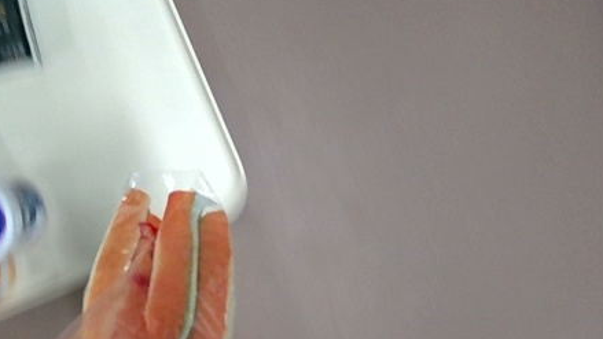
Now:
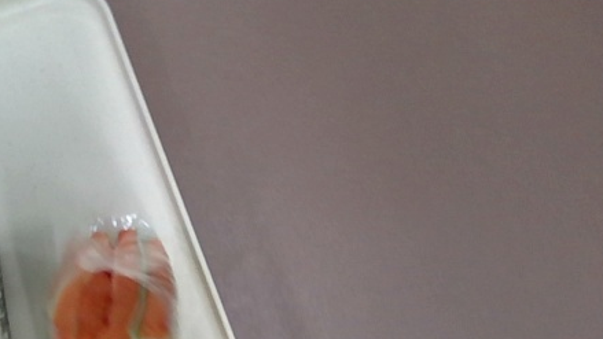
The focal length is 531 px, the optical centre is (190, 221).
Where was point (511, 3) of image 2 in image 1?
out of view
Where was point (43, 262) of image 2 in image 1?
out of view
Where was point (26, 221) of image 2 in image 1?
out of view
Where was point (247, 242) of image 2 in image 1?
out of view
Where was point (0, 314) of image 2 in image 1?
[26, 16]
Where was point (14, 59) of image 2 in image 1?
out of view
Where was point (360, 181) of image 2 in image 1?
out of view
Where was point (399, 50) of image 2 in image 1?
out of view
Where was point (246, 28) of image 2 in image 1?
out of view
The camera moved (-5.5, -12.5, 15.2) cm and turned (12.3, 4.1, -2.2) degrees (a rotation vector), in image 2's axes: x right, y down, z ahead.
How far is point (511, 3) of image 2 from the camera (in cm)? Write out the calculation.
Same point in image 1: out of view, so can't triangulate
Depth by eye ≈ 33.5 cm
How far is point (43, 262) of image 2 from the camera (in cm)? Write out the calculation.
Same point in image 1: out of view, so can't triangulate
Depth by eye ≈ 29.6 cm
